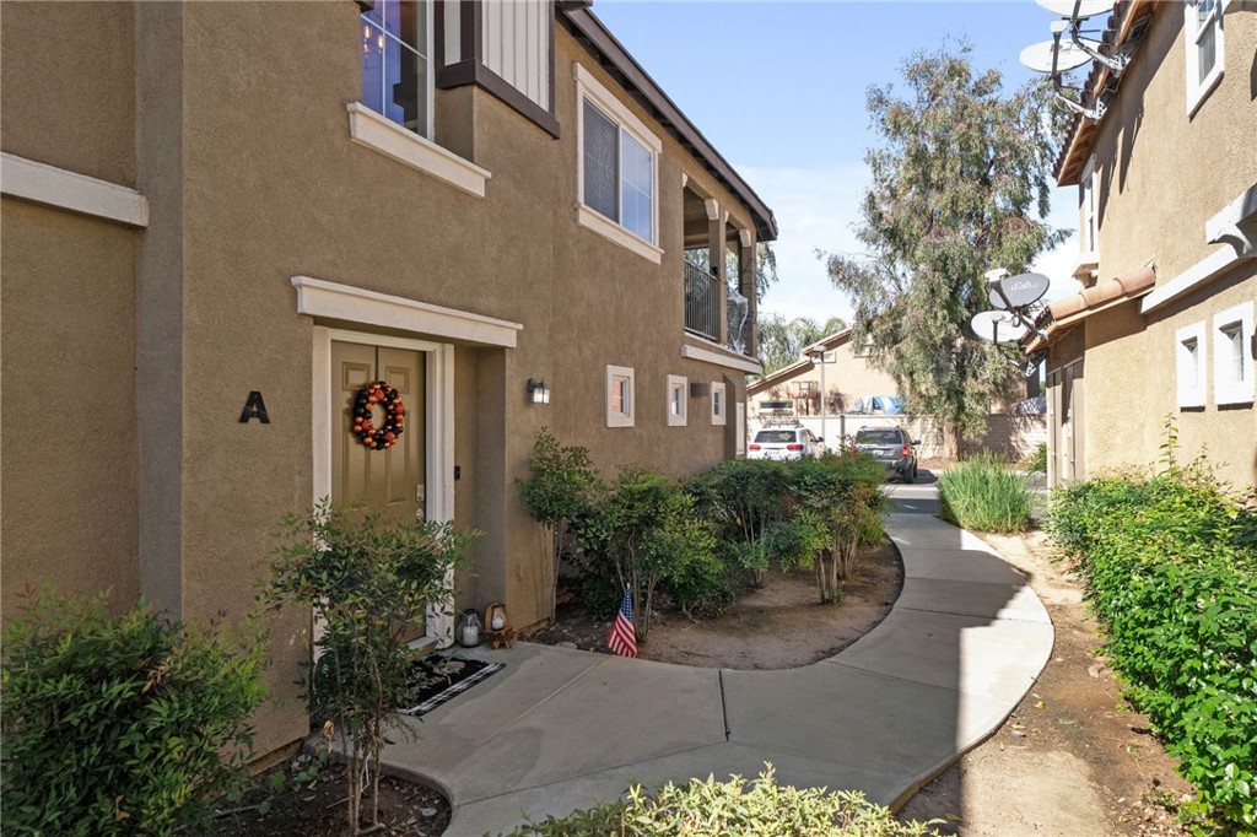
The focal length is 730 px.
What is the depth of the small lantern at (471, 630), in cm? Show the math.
Edge pixels: (468, 608), (468, 648)
Physical size ~ 32.4 cm
Size in pixels = 648 - 608 = 40 px
Depth = focal length * physical size / size in pixels = 730 * 32.4 / 40 = 591.3 cm
